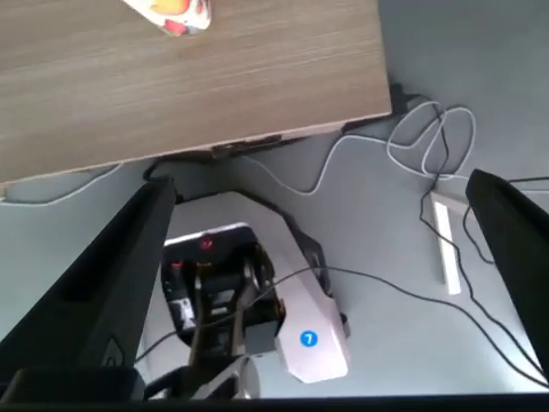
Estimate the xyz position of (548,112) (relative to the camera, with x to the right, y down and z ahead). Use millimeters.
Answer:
(830, -283, 1080)

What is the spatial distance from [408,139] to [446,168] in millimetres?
153

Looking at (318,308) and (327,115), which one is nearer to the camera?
(327,115)

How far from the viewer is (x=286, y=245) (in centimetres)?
104.5

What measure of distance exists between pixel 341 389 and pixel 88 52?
1.205 meters

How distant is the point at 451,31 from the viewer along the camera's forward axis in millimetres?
1092

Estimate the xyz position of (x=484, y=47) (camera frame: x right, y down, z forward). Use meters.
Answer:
(0.632, -0.477, 1.082)

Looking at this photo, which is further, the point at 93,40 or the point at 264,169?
the point at 264,169

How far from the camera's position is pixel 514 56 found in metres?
1.073

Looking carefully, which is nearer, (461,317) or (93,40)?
(93,40)

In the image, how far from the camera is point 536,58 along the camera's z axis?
1065mm

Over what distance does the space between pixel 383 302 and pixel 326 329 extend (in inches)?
10.05

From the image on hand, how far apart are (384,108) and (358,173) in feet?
2.385

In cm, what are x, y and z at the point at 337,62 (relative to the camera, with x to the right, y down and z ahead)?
(7.5, -17.0, 43.4)

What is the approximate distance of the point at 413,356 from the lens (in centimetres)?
119.5

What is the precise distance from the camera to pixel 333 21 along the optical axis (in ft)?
1.408

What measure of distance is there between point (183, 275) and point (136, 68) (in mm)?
777

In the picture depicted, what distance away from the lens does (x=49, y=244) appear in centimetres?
127.7

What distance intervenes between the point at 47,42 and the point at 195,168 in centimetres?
74.7

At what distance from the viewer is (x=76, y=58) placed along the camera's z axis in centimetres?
46.3

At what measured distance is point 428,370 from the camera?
1.195m
